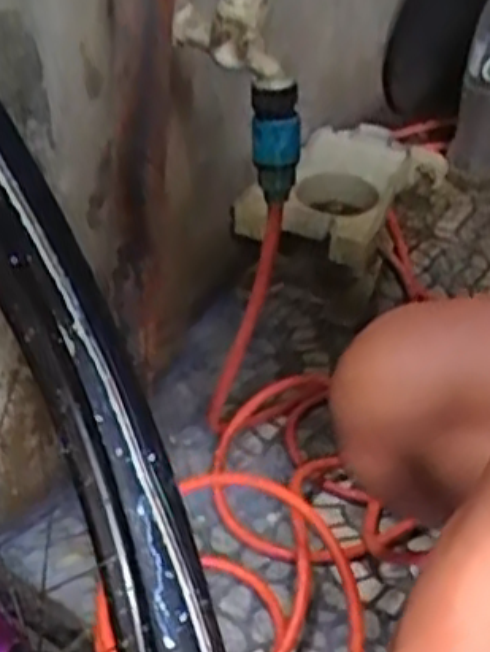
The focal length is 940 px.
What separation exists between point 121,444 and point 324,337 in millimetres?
424

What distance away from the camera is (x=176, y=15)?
0.663 meters

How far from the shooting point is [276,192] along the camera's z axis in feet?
2.256

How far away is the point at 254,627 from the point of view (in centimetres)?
76.6

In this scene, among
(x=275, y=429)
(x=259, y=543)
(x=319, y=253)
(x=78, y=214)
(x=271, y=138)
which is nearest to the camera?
(x=271, y=138)

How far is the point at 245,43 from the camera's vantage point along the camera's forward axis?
657 millimetres

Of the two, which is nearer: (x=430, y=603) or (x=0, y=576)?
(x=430, y=603)

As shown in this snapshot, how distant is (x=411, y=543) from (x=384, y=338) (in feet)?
1.030

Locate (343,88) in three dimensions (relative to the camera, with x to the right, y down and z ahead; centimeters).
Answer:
(12.2, -29.6, 125.1)

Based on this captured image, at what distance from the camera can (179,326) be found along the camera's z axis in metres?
1.051

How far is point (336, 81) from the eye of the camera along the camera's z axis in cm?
123.2

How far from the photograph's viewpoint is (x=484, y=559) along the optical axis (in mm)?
410

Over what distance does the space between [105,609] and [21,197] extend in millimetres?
299

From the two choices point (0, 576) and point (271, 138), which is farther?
point (0, 576)

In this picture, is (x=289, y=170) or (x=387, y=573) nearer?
(x=289, y=170)

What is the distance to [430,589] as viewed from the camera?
41.8 centimetres

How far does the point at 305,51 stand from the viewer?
113.0 centimetres

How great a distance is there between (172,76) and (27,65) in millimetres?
102

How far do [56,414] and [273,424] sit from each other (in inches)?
13.82

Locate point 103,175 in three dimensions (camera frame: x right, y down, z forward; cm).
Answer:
(-10.9, -11.5, 74.2)

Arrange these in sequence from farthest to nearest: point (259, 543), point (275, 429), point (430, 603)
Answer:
1. point (275, 429)
2. point (259, 543)
3. point (430, 603)

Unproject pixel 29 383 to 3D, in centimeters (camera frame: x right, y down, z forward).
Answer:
(-18.0, 4.8, 78.0)

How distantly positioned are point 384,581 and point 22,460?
13.20 inches
